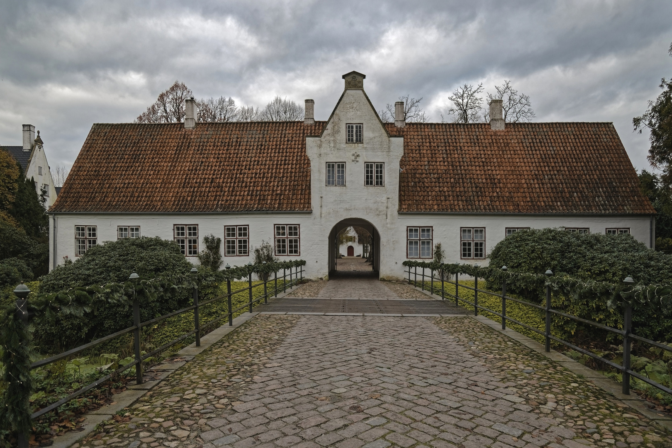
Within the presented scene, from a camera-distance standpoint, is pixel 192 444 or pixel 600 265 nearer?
pixel 192 444

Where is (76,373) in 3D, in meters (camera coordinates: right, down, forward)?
(-3.35, 1.93, 5.75)

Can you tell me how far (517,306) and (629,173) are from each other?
50.8ft

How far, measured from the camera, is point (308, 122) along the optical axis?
88.6ft

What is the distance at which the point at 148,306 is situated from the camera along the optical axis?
12.1m

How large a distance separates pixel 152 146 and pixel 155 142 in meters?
0.33

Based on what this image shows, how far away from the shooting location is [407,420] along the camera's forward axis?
14.6 ft

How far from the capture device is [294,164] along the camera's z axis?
82.8 feet

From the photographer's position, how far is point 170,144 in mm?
26969

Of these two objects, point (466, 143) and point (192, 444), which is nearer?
point (192, 444)

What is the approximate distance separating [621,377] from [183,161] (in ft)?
79.4

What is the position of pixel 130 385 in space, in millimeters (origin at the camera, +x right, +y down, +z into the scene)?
(-2563, 2019, 5574)

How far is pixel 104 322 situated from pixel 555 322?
11.7 metres

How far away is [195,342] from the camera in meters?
7.88

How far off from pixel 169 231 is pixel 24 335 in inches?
848

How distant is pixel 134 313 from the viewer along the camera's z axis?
221 inches

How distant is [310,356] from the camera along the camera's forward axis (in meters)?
7.07

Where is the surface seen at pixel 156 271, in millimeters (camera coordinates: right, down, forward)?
(-5168, 1380, 12852)

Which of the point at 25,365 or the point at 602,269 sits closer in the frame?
the point at 25,365

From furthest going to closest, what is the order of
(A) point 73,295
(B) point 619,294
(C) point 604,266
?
(C) point 604,266, (B) point 619,294, (A) point 73,295

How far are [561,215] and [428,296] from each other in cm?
1199

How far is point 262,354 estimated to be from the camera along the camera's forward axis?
285 inches

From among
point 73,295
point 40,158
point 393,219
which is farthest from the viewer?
point 40,158
